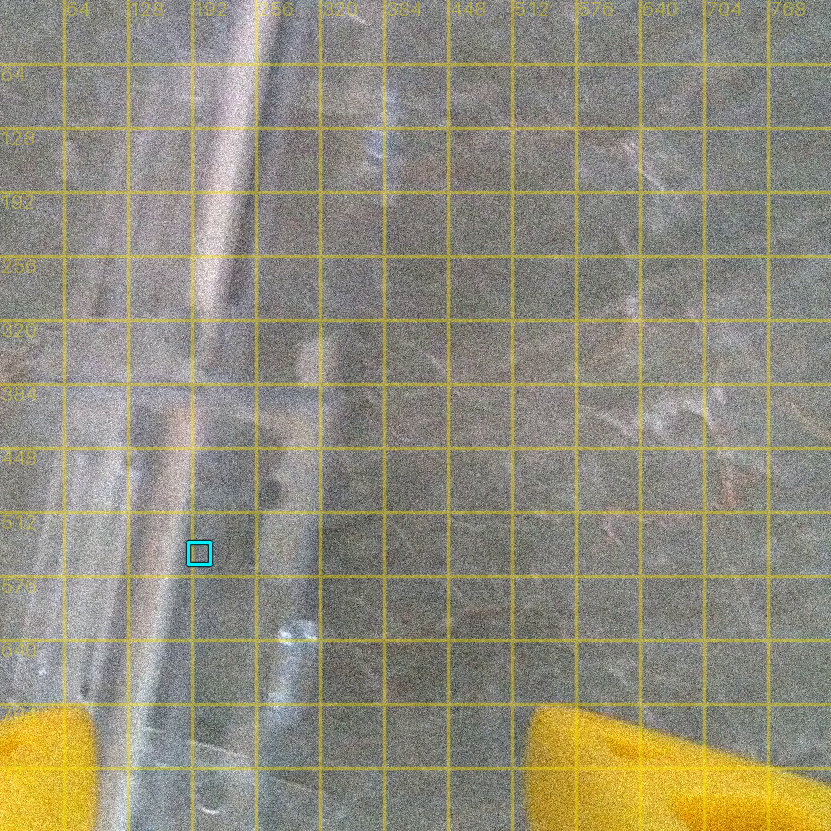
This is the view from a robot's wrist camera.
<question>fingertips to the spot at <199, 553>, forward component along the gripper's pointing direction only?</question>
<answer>roughly 0.129 meters</answer>
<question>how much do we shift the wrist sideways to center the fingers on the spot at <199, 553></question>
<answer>0.033 meters to the left</answer>
